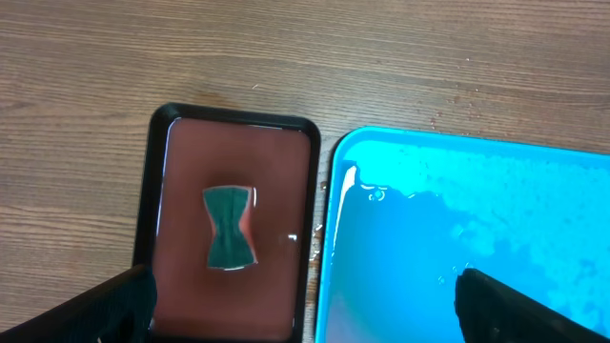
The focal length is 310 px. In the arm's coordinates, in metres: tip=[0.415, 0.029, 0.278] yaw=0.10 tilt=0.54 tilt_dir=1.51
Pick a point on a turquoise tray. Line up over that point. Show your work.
Turquoise tray: pixel (450, 203)
Where the gripper would land: (282, 218)
Offset right in the image ≈ 0.213 m
Offset up in the image ≈ 0.019 m
Image right, in the arm's axes = (cos(yaw), sin(yaw)) = (cos(0.10), sin(0.10)) = (0.995, 0.100)
Image up, in the arm's axes = (-sin(yaw), cos(yaw)) = (-0.100, 0.995)
Move = offset right × image right + offset up × image up = 0.213 × (0.995, 0.100) + 0.019 × (-0.100, 0.995) = (0.210, 0.040) m
Goal = tip + move = (0.415, 0.029) + (0.210, 0.040) = (0.625, 0.069) m
Distance to move = √(0.210² + 0.040²) = 0.214 m
Lined up before the move (within 0.02 m)? 0.214 ≥ 0.02, so no
